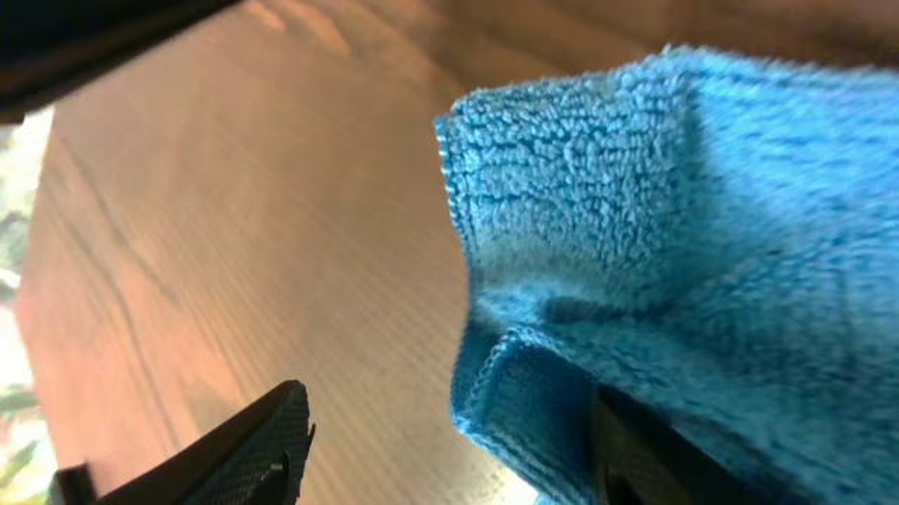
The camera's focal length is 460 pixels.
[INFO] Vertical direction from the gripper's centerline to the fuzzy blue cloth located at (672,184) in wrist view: up
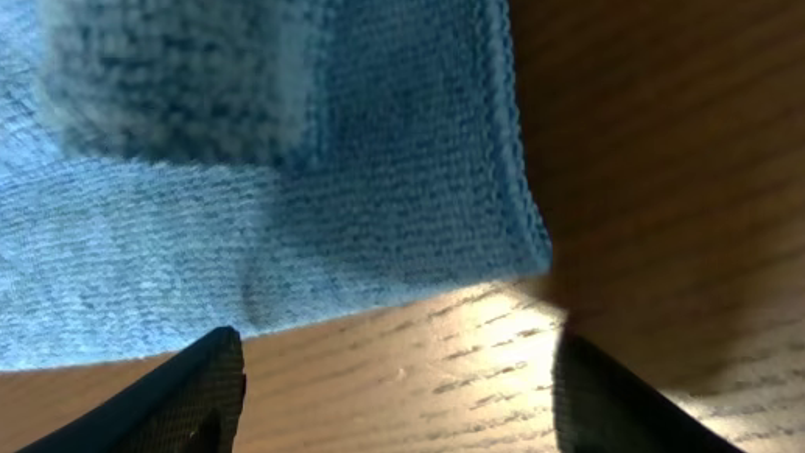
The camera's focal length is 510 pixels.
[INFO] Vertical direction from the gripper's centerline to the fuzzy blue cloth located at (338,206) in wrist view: up
